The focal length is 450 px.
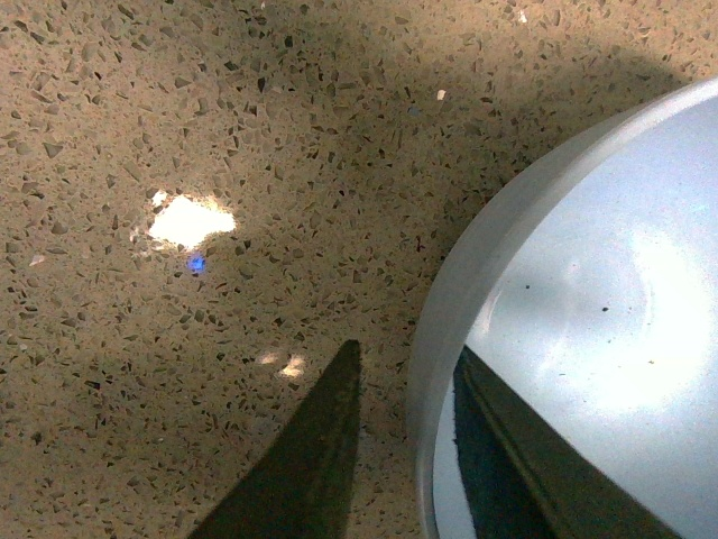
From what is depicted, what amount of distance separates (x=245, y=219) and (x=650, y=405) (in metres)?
0.138

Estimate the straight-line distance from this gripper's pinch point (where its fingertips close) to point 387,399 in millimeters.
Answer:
37

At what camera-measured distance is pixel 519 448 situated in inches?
2.66

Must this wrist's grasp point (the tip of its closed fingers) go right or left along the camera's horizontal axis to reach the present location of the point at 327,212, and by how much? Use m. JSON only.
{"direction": "left", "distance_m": 0.019}

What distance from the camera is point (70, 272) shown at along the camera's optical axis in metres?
0.109

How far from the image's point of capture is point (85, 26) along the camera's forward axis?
0.324ft

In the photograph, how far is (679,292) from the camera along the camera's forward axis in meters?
0.135

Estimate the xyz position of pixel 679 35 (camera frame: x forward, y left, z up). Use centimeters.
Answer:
(12.8, -9.2, 6.9)

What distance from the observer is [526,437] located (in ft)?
0.228

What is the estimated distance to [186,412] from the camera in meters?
0.122

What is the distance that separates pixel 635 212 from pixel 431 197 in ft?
0.185

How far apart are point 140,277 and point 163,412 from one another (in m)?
0.037

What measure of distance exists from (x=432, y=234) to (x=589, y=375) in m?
0.068

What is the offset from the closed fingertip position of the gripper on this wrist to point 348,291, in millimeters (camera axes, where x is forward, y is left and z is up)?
(22, 13, 14)

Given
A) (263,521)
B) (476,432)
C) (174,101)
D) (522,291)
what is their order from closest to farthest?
(263,521) → (476,432) → (174,101) → (522,291)

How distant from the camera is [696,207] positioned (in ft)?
0.393

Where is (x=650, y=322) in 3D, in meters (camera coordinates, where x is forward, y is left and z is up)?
(0.138, -0.091, -0.015)

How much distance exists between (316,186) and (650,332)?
112mm

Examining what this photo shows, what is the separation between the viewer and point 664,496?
13.8 centimetres

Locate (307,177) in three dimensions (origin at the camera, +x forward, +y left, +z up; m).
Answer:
(0.116, 0.013, 0.025)

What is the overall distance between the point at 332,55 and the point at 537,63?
0.056 metres

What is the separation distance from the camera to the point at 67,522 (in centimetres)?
12.2

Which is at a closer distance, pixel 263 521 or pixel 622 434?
pixel 263 521

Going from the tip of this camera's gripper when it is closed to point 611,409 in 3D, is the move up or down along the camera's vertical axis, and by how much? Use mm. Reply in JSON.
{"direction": "down", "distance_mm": 24}

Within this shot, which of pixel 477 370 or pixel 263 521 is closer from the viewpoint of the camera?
pixel 263 521

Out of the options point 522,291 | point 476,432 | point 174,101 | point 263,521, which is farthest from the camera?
point 522,291
